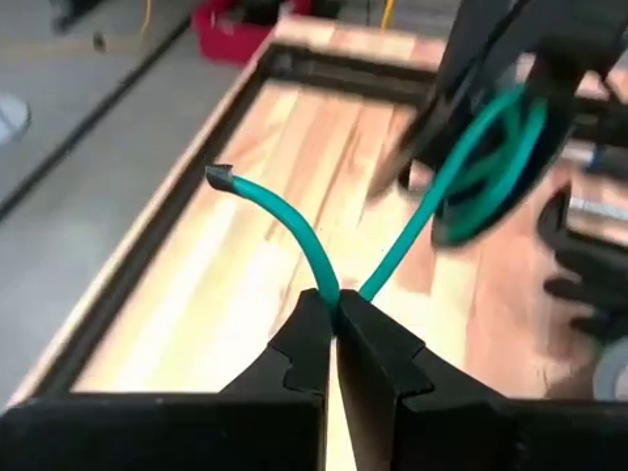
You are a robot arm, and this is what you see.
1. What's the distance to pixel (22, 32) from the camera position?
2220 mm
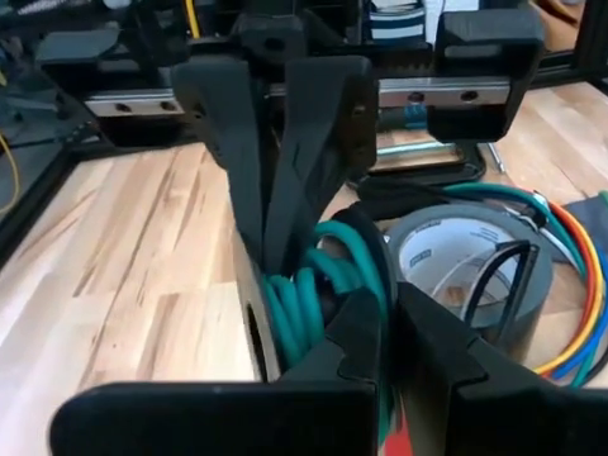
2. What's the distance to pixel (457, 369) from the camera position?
60 mm
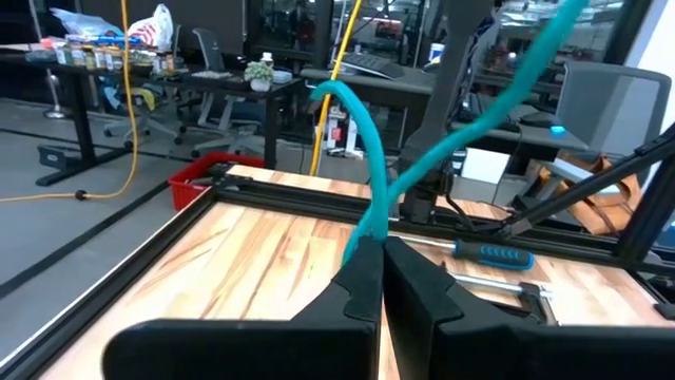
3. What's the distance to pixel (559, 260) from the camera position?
585 mm
